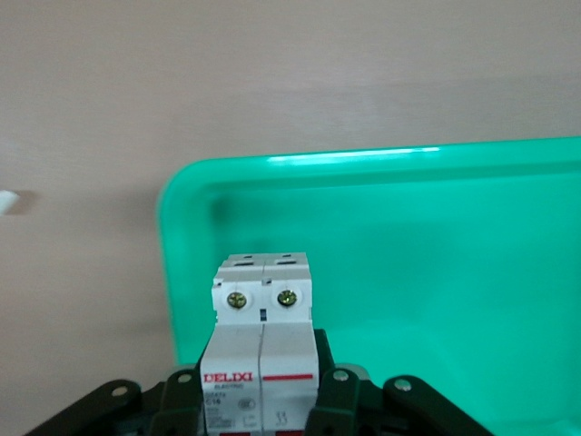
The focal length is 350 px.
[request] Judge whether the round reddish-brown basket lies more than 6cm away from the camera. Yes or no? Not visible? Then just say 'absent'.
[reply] absent
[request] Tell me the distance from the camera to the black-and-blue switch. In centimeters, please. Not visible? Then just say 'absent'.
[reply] absent
[request] Locate the circuit breaker with one point. Not visible? Then just say 'absent'.
[reply] [261, 355]
[request] Could you tell me how far apart the point at [288, 316] and the point at [564, 244] really are? In centimeters, please.
[reply] ~22.9cm
[request] Distance of the point at [460, 108] from the lens? In centimeters, please.
[reply] 23.2cm from the camera.
